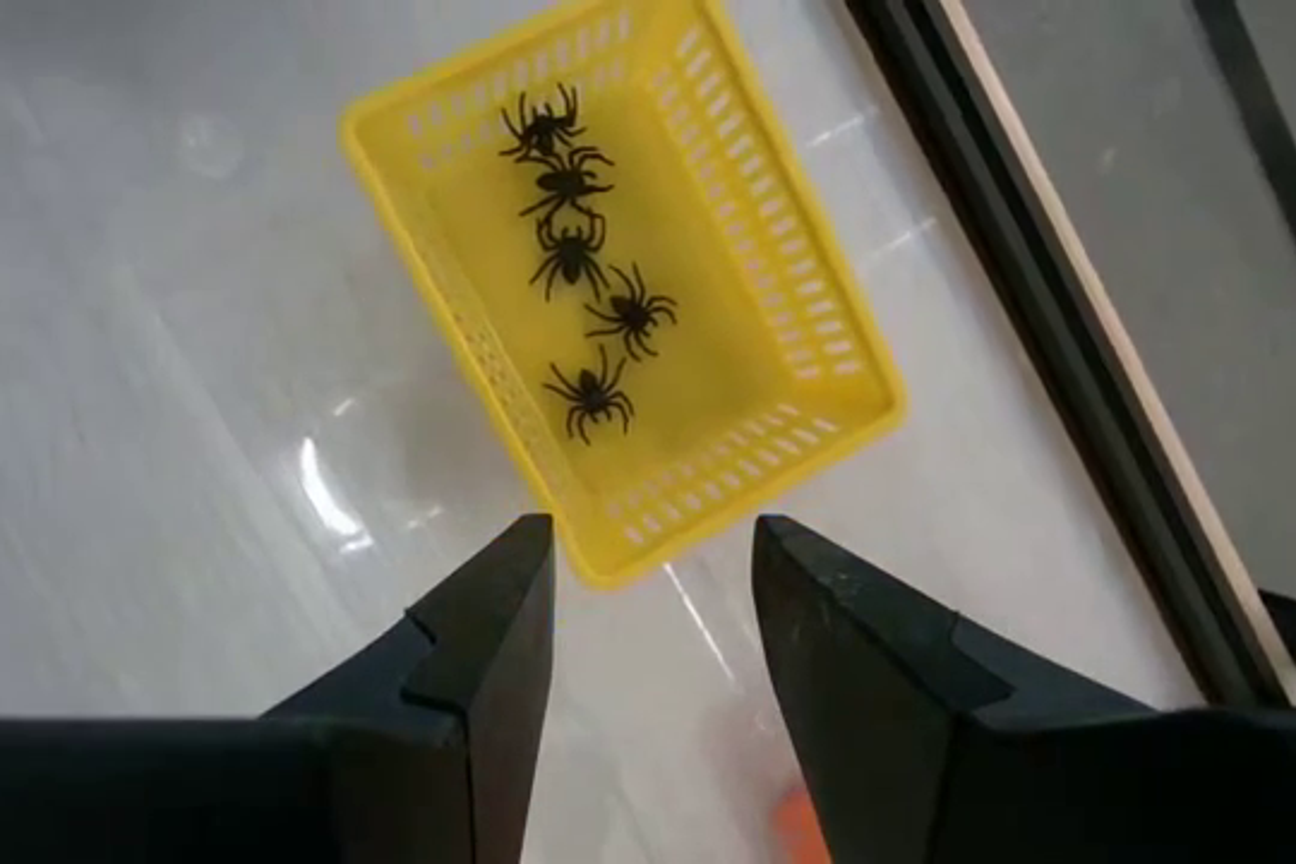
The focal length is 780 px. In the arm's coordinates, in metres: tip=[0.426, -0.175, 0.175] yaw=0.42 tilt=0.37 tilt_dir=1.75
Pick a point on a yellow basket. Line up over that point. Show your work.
Yellow basket: pixel (766, 392)
Going straight down, the gripper lands at: (587, 482)
Gap right in the picture ≈ 0.065 m
Gap up in the picture ≈ 0.032 m
Picture right, in the arm's axes = (cos(yaw), sin(yaw)) = (cos(0.42), sin(0.42)) = (0.913, 0.408)
Picture up, in the arm's axes = (-sin(yaw), cos(yaw)) = (-0.408, 0.913)
Move = gap right × picture right + gap up × picture up = 0.065 × (0.913, 0.408) + 0.032 × (-0.408, 0.913) = (0.046, 0.056) m
Target = tip + move = (0.426, -0.175) + (0.046, 0.056) = (0.472, -0.119) m
Length of the move = √(0.046² + 0.056²) = 0.072 m
Lined up before the move (within 0.02 m)? 0.072 ≥ 0.02, so no
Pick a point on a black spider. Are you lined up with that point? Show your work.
Black spider: pixel (639, 310)
Going straight down, the gripper lands at: (587, 482)
Gap right in the picture ≈ 0.018 m
Gap up in the picture ≈ 0.060 m
Picture right, in the arm's axes = (cos(yaw), sin(yaw)) = (cos(0.42), sin(0.42)) = (0.913, 0.408)
Picture up, in the arm's axes = (-sin(yaw), cos(yaw)) = (-0.408, 0.913)
Move = gap right × picture right + gap up × picture up = 0.018 × (0.913, 0.408) + 0.060 × (-0.408, 0.913) = (-0.008, 0.062) m
Target = tip + move = (0.426, -0.175) + (-0.008, 0.062) = (0.418, -0.113) m
Length of the move = √((-0.008)² + 0.062²) = 0.063 m
Lined up (within 0.02 m)? 0.063 ≥ 0.02, so no
